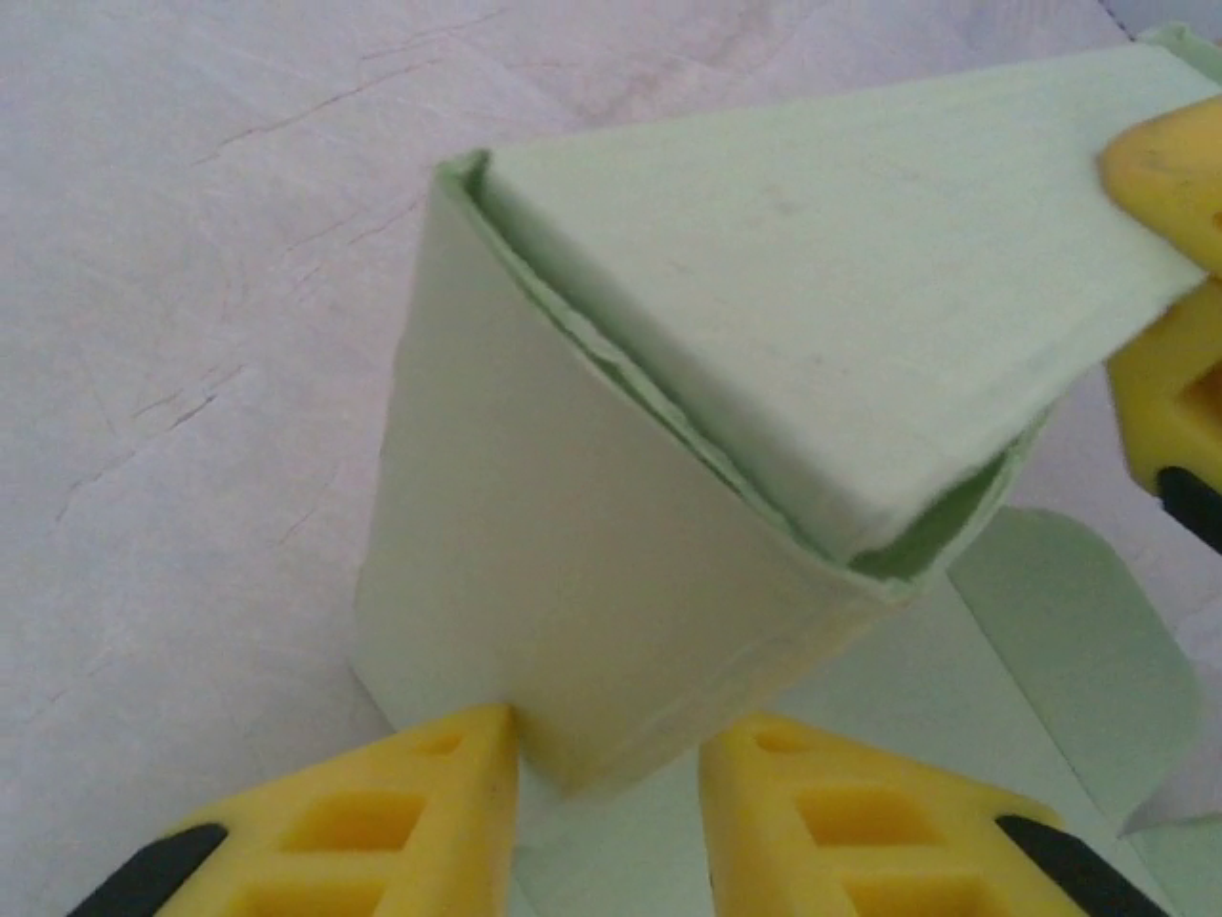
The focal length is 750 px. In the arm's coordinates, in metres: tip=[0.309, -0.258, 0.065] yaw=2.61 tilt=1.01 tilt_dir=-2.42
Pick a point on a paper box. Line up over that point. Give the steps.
Paper box: at (573, 574)
Going straight down, the gripper lands at: (484, 776)
Error right in the image ~ -0.020 m (measured parallel to the ground, though from here the point appears right of the landing spot)
Error up in the image ~ 0.009 m
Image right, in the arm's axes = (cos(yaw), sin(yaw)) = (cos(2.61), sin(2.61)) = (-0.862, 0.507)
Image up, in the arm's axes = (-sin(yaw), cos(yaw)) = (-0.507, -0.862)
Move = error right * image right + error up * image up = -0.020 * (-0.862, 0.507) + 0.009 * (-0.507, -0.862) = (0.013, -0.018) m
Target = tip + move = (0.309, -0.258) + (0.013, -0.018) = (0.322, -0.276) m
Distance to move = sqrt(0.013**2 + (-0.018)**2) = 0.022 m
Lined up to begin with (within 0.02 m)? 0.022 >= 0.02, so no
